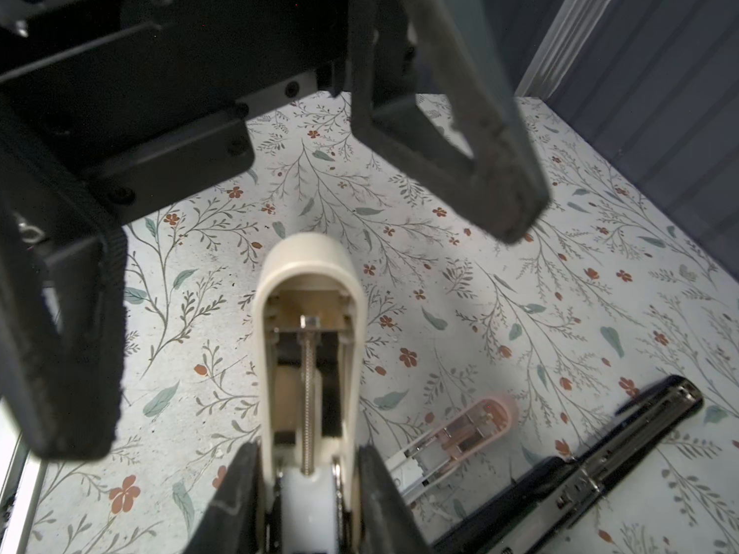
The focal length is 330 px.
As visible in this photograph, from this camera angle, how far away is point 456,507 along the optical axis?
0.804 feet

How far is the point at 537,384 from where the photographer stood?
1.057ft

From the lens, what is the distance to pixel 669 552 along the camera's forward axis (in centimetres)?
27.0

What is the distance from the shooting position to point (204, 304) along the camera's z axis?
279mm

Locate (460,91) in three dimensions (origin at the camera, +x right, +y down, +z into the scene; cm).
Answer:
(1.7, -3.4, 6.8)

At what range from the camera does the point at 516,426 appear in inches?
11.55

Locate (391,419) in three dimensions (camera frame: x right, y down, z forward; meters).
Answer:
(0.014, 0.104, 0.267)

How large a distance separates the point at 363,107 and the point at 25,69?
88 millimetres

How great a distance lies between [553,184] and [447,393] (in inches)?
14.56

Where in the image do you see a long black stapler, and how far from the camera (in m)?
(573, 473), 0.253 m

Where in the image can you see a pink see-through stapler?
(464, 426)

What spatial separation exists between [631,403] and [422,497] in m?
0.20

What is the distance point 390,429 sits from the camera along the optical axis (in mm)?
263

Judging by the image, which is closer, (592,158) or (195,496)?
(195,496)

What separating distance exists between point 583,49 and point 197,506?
855 millimetres

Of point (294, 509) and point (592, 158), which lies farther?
point (592, 158)

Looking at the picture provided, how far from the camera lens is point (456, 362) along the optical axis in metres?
0.31

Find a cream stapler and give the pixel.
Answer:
[308, 292]

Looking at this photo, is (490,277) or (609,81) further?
(609,81)

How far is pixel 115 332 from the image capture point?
67mm
